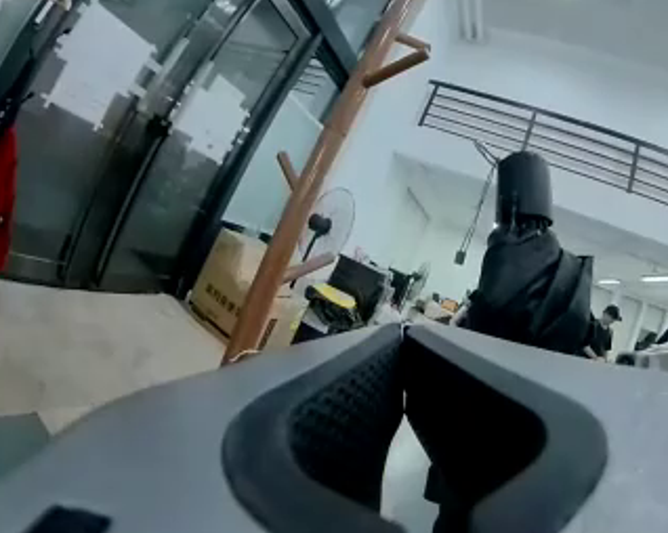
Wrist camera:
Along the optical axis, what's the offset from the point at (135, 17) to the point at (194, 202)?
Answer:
~1.01 m.
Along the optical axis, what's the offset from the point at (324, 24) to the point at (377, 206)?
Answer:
~2.20 m.
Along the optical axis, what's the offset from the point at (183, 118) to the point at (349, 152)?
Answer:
~1.28 m.
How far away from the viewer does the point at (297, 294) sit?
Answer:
~2.74 m.
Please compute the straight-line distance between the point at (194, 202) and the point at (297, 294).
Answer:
~1.09 m.
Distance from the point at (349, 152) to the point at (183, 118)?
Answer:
~1.72 m.
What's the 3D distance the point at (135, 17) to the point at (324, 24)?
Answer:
~1.52 m.
